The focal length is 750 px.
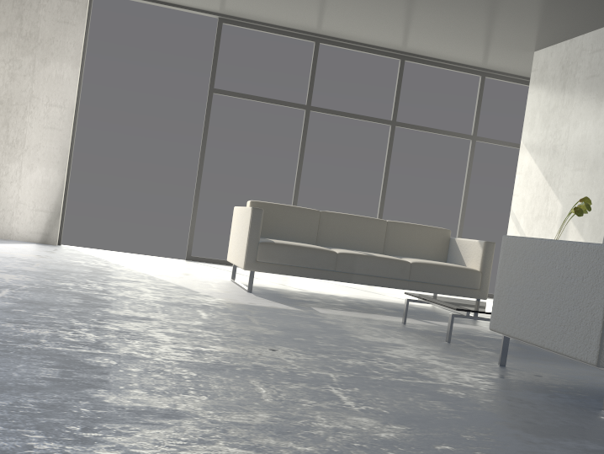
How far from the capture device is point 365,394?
2.37 metres

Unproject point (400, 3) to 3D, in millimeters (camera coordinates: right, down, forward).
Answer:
(835, -1898, 6428)

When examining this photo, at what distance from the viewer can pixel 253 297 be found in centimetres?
487

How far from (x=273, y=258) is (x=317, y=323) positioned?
127cm

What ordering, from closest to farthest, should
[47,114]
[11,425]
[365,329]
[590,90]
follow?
[11,425] → [365,329] → [590,90] → [47,114]

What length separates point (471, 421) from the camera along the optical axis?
2.20 meters

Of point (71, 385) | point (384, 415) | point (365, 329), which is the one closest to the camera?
point (71, 385)

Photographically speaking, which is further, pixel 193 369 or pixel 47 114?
pixel 47 114

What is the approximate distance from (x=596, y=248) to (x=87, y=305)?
2226 mm

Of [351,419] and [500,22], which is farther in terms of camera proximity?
[500,22]

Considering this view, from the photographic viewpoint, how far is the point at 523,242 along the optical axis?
127 inches

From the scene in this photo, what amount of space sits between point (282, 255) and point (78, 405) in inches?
136

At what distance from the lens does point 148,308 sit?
365 cm

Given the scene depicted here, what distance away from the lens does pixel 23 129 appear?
23.0 feet

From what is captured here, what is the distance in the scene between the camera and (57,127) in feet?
23.2

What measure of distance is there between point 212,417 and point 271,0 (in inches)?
221

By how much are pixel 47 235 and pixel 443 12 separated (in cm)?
416

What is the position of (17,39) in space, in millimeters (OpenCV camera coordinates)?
(-2645, -1741, 6975)

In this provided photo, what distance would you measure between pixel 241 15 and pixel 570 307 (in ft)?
18.0

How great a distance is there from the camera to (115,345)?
8.52 feet

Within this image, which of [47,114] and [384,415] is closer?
[384,415]

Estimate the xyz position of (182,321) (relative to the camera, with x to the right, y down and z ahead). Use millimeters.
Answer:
(-547, 430, 3390)

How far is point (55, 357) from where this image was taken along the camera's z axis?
2.28m
